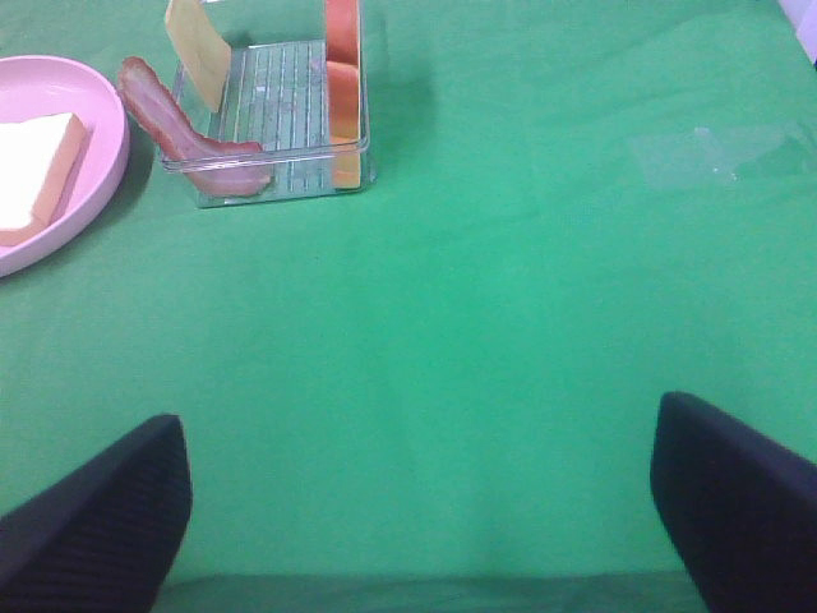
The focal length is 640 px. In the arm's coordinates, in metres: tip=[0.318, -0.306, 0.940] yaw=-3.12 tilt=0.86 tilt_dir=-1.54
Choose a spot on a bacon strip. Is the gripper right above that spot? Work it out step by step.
Bacon strip: at (148, 101)
Spot straight below the gripper: (403, 557)
Gap right in the picture ≈ -0.154 m
Gap up in the picture ≈ 0.252 m
Picture right, in the arm's axes = (cos(yaw), sin(yaw)) = (cos(-3.12), sin(-3.12)) = (-1.000, -0.022)
Picture up, in the arm's axes = (-sin(yaw), cos(yaw)) = (0.022, -1.000)
Move = gap right · picture right + gap up · picture up = -0.154 · (-1.000, -0.022) + 0.252 · (0.022, -1.000) = (0.160, -0.249) m
Goal = tip + move = (0.318, -0.306) + (0.160, -0.249) = (0.478, -0.555) m
Distance to move = √(0.160² + (-0.249)²) = 0.296 m
Lined up (within 0.02 m)? 0.296 ≥ 0.02, so no
